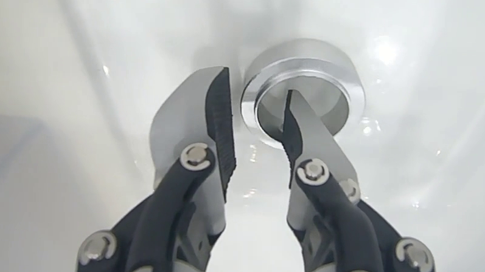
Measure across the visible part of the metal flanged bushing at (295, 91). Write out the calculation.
Physical size: about 4.7 cm
Edge pixels: (241, 104), (358, 77)
Size in pixels = sqrt((358 - 241)^2 + (104 - 77)^2) = 120 px
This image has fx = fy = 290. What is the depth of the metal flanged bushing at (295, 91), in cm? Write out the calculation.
Depth = focal length * physical size / size in pixels = 290 * 4.7 / 120 = 11.4 cm
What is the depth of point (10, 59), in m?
0.125
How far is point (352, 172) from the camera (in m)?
0.090
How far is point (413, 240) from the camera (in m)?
0.075
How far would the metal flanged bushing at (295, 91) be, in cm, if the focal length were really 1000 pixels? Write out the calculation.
Depth = focal length * physical size / size in pixels = 1000 * 4.7 / 120 = 39.2 cm
